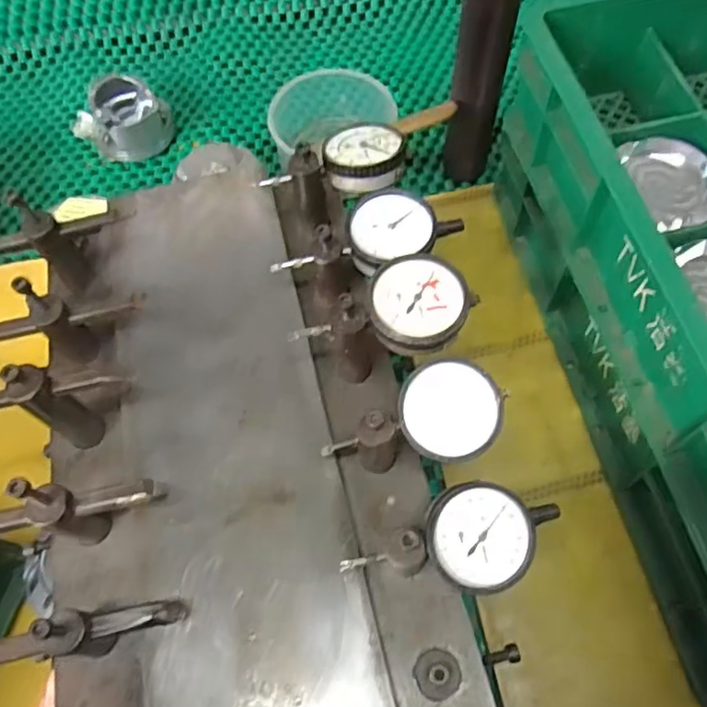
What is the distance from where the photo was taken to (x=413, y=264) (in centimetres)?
34.8

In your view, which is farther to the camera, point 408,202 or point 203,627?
point 408,202

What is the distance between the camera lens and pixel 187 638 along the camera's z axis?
0.325 metres

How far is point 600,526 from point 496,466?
3.64 inches

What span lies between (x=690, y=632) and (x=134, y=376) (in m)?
0.416

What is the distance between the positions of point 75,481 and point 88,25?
0.658 meters

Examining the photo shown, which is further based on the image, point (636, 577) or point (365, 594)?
point (636, 577)

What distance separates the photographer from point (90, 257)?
1.471 ft

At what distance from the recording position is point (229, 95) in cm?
74.9

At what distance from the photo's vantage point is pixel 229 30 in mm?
792

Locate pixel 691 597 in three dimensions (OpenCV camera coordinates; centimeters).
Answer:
(22.8, 16.5, 41.3)

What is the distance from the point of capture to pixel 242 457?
0.367m

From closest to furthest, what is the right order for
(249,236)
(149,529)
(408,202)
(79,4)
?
(149,529)
(408,202)
(249,236)
(79,4)

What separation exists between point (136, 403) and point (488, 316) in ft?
1.116

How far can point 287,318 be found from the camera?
412 mm

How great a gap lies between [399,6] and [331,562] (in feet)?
2.444

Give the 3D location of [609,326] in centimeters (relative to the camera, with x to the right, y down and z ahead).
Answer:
(18.7, -2.0, 44.9)

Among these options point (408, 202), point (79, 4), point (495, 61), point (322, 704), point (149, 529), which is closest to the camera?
point (322, 704)

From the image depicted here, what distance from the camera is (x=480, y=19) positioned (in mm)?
500

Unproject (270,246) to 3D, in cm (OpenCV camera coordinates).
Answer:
(-6.0, -7.7, 44.1)

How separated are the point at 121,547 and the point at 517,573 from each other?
0.223m

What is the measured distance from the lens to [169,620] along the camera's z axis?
31.5 centimetres

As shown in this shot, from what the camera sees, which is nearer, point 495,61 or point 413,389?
point 413,389
